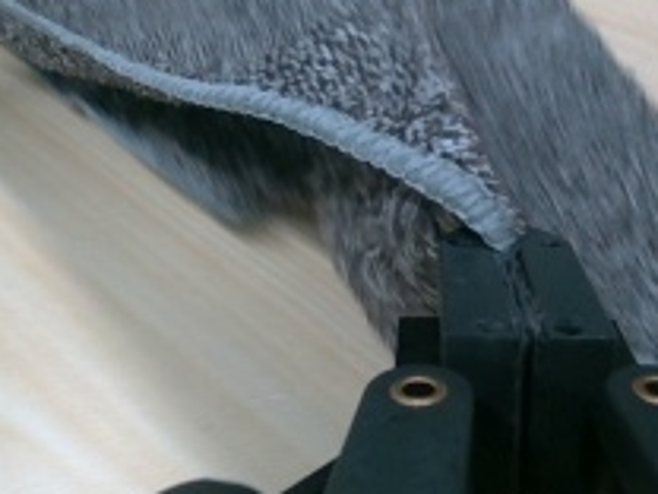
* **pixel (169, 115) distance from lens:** 23.7 cm.
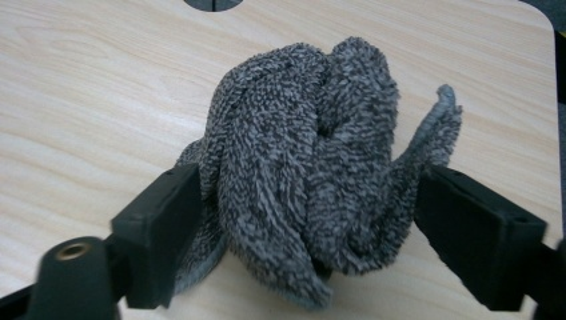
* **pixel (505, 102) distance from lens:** 19.0 cm.
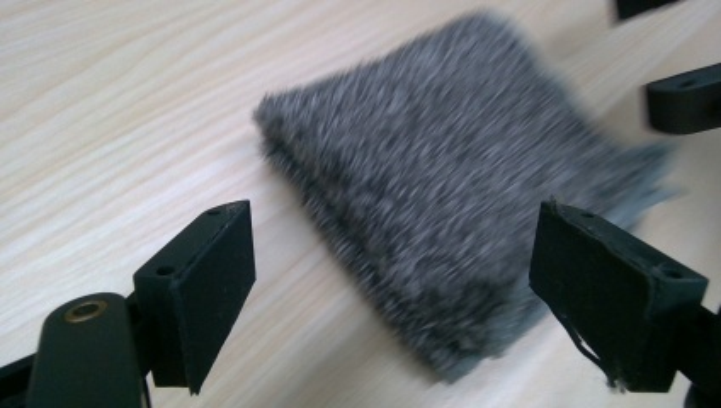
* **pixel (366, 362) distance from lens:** 13.7 cm.
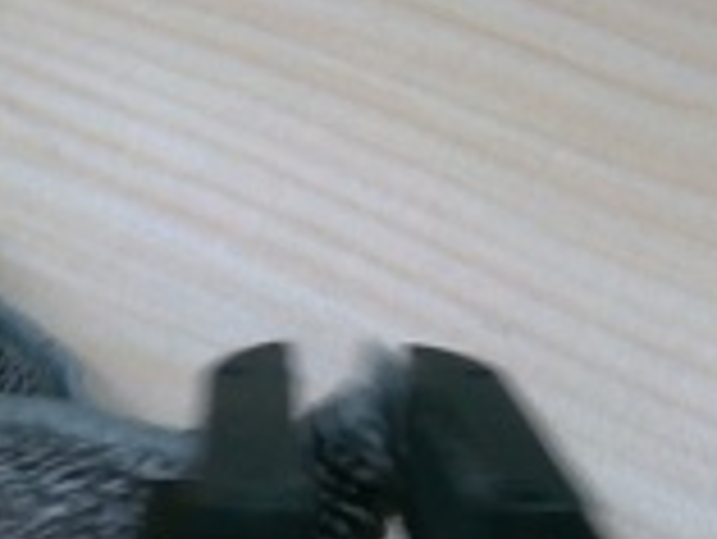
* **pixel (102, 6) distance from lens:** 20.0 cm.
